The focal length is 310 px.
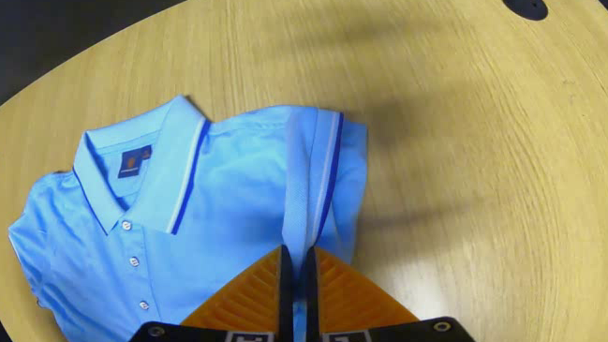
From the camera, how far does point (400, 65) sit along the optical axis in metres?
0.21

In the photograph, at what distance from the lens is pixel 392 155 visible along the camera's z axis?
19.6 cm

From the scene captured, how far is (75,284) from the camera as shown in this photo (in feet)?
0.72

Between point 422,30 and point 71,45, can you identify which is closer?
point 422,30

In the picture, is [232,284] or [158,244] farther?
[158,244]

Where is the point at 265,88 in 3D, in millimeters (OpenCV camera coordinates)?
(-30, -73, 227)

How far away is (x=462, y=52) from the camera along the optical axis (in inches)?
7.73

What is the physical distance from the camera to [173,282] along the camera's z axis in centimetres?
20.7

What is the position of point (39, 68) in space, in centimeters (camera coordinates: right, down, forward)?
(-40.3, -15.2, 29.8)

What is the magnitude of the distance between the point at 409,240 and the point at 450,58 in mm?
155

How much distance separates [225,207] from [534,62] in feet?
0.91

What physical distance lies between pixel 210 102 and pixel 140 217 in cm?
12.6

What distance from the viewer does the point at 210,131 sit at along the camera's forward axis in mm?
224

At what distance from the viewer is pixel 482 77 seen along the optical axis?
0.622ft

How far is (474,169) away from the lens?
18.1 cm

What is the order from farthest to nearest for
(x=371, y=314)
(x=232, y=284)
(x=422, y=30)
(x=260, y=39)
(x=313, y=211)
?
1. (x=260, y=39)
2. (x=422, y=30)
3. (x=313, y=211)
4. (x=232, y=284)
5. (x=371, y=314)

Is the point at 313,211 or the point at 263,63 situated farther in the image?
the point at 263,63

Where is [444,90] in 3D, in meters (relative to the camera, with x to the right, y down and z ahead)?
(0.104, -0.063, 0.195)

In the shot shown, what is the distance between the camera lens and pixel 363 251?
0.19m

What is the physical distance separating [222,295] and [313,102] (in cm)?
16.3

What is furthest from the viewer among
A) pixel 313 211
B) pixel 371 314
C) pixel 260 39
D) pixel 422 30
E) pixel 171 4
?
pixel 171 4

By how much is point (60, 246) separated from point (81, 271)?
43 mm

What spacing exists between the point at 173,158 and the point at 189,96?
67 millimetres
